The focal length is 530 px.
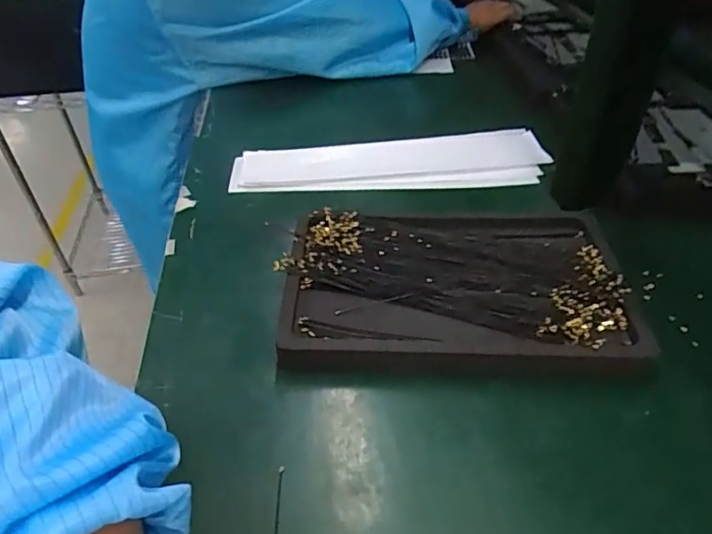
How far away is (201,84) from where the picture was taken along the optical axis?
27.82 inches

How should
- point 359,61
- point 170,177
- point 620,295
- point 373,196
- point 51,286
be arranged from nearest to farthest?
point 51,286 → point 620,295 → point 373,196 → point 359,61 → point 170,177

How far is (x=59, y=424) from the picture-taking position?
8.57 inches

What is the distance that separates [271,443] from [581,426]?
18.4 centimetres

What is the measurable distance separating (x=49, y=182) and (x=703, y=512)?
2.149 metres

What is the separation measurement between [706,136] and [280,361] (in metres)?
0.487

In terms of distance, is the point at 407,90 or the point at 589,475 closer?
the point at 589,475

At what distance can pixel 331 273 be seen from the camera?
39.9 cm

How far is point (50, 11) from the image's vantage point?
3.024ft

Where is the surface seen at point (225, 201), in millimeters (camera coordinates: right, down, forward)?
(-125, -63, 508)

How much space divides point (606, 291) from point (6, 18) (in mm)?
1096

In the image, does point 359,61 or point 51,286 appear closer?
point 51,286

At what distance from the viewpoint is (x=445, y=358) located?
13.32 inches

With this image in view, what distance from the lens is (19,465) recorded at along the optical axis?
193 millimetres

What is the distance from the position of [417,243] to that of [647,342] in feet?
0.570

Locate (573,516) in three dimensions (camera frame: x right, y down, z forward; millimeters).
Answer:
(114, 132, 279)

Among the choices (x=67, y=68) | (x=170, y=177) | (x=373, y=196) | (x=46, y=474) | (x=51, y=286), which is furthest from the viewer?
(x=67, y=68)

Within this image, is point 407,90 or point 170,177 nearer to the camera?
point 407,90

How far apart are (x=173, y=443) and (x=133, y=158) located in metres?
0.629

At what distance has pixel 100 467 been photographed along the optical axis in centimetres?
20.7

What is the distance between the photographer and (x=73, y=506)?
192 millimetres

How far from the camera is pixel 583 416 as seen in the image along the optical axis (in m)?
0.320

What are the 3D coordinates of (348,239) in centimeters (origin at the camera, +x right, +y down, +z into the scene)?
(-0.6, -2.2, 42.6)
